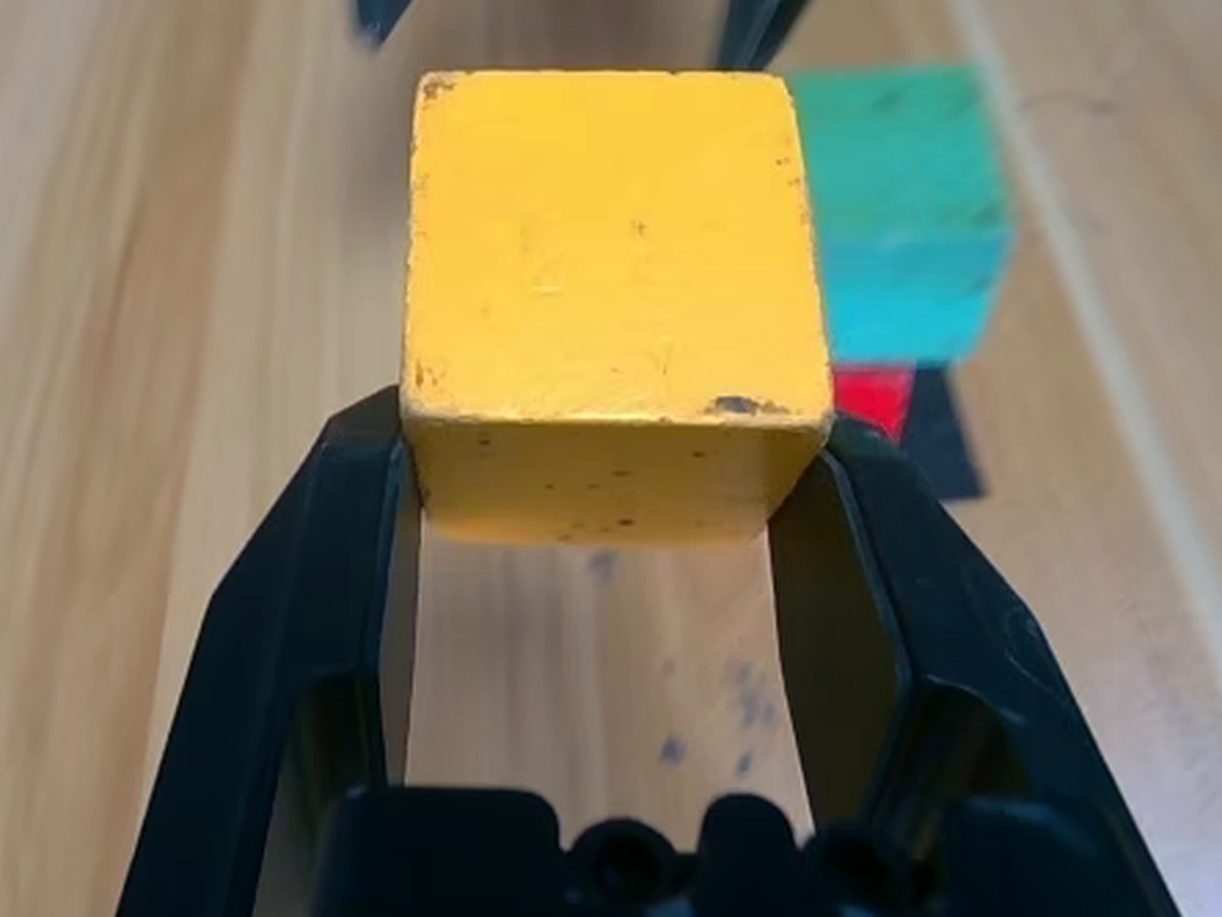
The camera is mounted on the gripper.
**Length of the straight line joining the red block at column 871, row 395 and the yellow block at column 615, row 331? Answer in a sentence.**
The direct distance between the red block at column 871, row 395 and the yellow block at column 615, row 331 works out to 0.141 metres.

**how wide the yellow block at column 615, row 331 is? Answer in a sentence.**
The span of the yellow block at column 615, row 331 from edge to edge is 0.038 metres.

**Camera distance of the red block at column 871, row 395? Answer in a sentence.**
Seen from the camera, the red block at column 871, row 395 lies at a depth of 0.225 metres.

